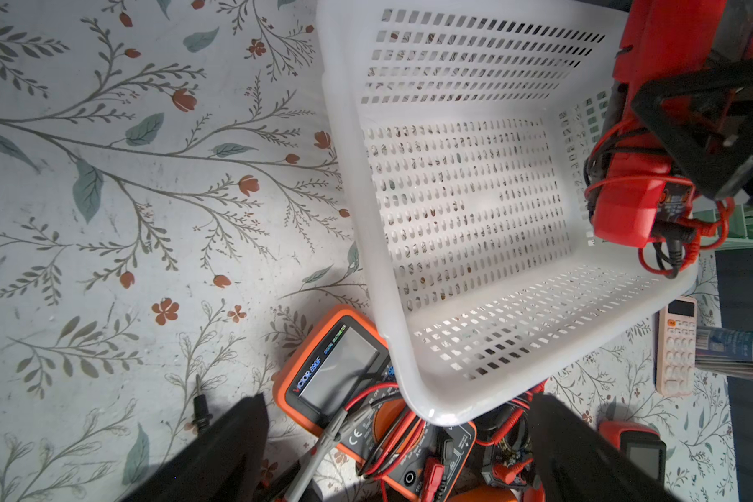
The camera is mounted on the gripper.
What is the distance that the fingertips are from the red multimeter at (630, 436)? ~40.7 centimeters
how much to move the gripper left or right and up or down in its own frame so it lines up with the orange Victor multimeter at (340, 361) Left 3.9 centimeters / down 7.3 centimeters
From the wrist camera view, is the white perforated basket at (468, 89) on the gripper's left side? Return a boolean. False
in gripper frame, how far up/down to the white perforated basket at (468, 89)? Up 9.5 centimeters
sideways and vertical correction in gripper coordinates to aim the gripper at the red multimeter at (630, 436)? Right 28.5 centimeters / down 25.2 centimeters
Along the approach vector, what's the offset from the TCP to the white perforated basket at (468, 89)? ~25.4 centimeters
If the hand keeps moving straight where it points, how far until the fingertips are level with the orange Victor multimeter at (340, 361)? ~8.8 centimeters
